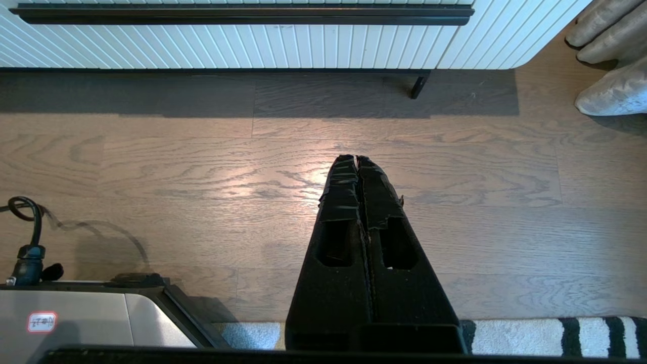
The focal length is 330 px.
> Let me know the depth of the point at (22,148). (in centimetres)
About 67.3cm
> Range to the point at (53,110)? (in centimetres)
About 68.9cm
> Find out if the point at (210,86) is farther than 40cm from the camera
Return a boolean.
True
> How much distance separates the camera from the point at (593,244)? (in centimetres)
About 61.8cm
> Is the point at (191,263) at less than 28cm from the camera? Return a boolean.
False
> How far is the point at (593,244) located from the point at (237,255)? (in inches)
About 26.9in
